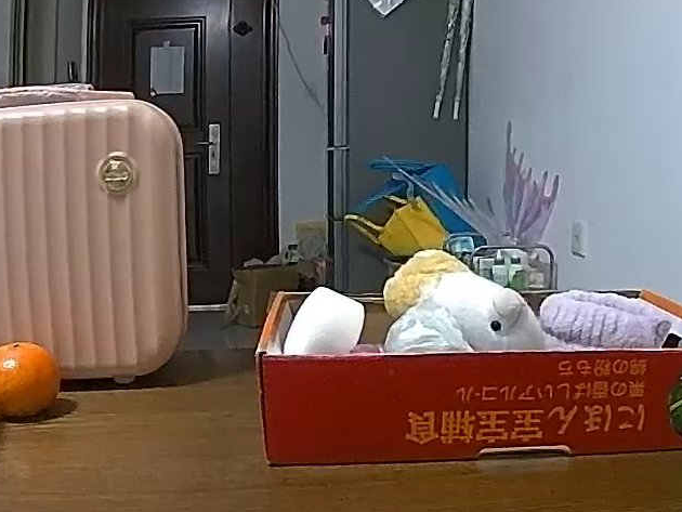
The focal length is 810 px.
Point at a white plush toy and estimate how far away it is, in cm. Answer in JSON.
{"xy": [474, 325], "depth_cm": 52.9}
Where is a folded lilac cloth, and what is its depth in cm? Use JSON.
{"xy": [599, 322], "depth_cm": 54.7}
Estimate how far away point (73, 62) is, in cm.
424.9
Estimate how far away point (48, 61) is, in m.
3.789
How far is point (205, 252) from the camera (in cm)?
495.5
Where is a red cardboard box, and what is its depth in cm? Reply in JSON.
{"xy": [507, 406], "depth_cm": 50.0}
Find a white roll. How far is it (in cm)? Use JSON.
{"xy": [325, 322], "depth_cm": 53.1}
